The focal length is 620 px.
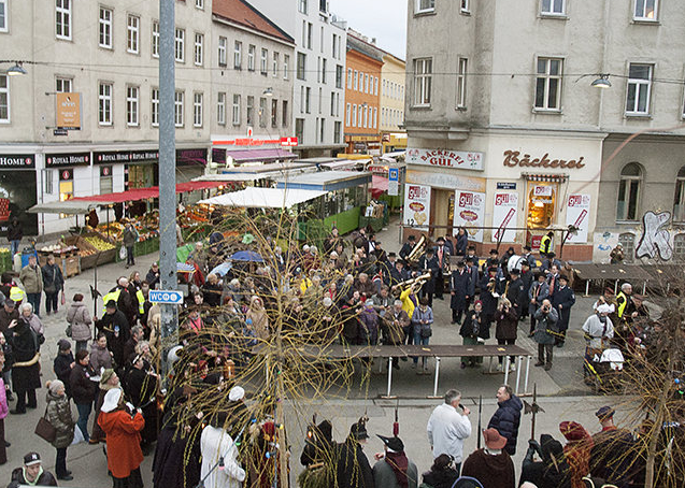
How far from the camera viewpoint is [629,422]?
6.42m

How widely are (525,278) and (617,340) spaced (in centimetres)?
286

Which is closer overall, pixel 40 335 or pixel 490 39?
pixel 40 335

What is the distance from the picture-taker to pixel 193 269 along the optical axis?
13.5 m

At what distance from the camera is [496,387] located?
11.5 meters

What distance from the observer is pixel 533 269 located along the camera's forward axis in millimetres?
15459

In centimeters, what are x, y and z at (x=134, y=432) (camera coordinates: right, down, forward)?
(-254, 231, 756)

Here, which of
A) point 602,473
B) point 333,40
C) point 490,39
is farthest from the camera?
point 333,40

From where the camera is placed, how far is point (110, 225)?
74.7ft

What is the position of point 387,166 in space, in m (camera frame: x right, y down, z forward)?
(2.59, -4.48, 35.37)

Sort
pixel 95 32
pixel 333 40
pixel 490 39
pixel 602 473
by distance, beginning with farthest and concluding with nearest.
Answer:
pixel 333 40 → pixel 95 32 → pixel 490 39 → pixel 602 473

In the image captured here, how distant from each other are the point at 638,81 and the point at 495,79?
212 inches

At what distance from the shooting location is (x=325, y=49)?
175ft

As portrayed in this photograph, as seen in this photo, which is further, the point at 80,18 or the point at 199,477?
the point at 80,18

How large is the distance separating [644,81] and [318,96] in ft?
109

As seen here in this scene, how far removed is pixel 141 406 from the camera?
27.8 feet

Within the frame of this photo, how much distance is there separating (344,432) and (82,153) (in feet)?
71.1

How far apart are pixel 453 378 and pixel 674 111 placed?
1675cm

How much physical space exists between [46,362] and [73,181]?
53.2 feet

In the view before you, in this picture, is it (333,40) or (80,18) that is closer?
(80,18)

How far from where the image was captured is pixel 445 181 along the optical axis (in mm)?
24129

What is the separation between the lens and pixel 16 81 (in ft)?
76.0

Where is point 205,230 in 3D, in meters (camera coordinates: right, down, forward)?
(-4.97, -0.49, 22.37)
